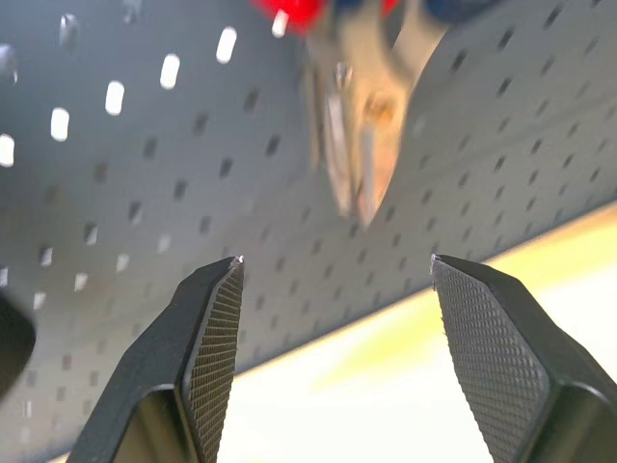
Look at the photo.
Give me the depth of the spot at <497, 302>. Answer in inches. That's 2.8 in.
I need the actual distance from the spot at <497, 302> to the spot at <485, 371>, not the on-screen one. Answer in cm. Best guess: 1.6 cm.
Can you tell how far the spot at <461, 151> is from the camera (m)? Its depth is about 0.204 m.
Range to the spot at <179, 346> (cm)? It's roughly 6.5 cm from the lens.
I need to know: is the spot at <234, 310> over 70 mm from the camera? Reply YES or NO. YES
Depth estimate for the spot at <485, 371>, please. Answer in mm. Depth: 76 mm.
